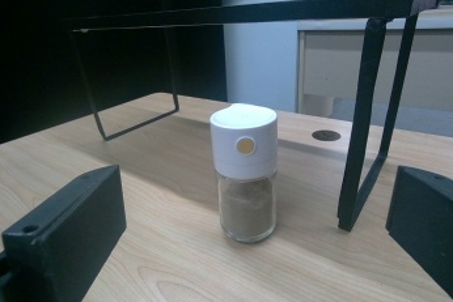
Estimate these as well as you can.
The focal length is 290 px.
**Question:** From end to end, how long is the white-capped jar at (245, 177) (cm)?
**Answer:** 15.8 cm

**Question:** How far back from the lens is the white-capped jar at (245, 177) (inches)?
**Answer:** 11.3 in

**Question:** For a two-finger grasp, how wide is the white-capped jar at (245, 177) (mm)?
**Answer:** 62 mm

